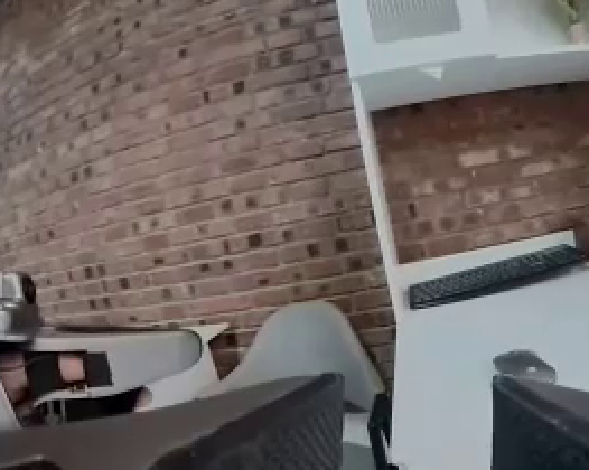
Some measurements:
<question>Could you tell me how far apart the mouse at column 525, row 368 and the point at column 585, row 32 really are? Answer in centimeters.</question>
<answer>Roughly 91 centimeters</answer>
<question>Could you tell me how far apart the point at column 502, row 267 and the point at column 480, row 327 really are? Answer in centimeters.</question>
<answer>Roughly 27 centimeters</answer>
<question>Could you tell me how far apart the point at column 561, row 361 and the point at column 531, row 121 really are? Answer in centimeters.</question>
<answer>Roughly 74 centimeters</answer>
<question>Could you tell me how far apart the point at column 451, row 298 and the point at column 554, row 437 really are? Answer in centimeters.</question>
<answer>Roughly 70 centimeters</answer>
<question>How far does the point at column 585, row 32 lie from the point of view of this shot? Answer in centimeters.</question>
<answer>Roughly 59 centimeters</answer>
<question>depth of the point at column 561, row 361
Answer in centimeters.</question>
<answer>Roughly 34 centimeters</answer>
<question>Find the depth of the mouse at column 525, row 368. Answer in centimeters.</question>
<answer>Roughly 33 centimeters</answer>
